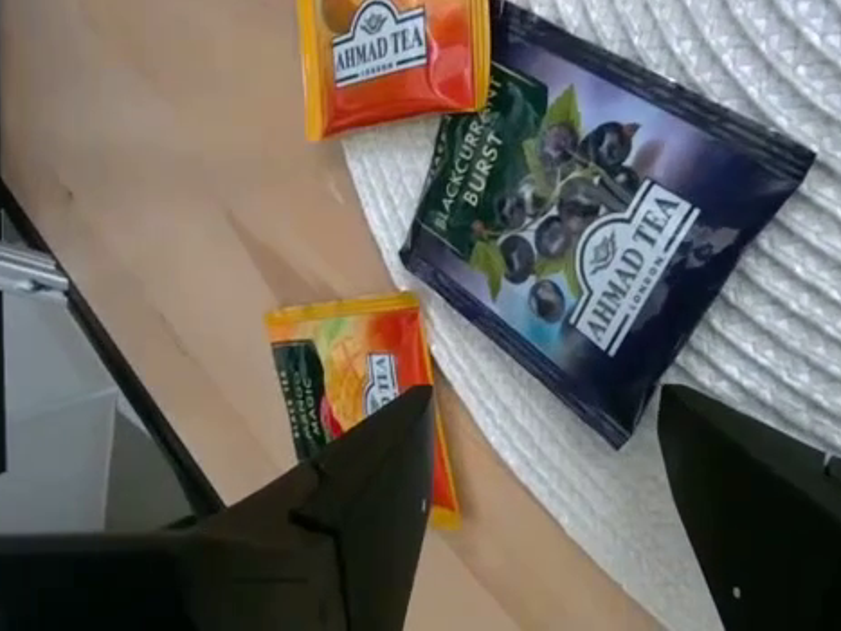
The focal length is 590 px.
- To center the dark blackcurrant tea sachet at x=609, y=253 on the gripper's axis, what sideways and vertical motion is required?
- right: 1.1 cm and up: 2.5 cm
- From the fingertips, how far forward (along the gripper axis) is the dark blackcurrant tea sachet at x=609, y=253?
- 1.7 cm
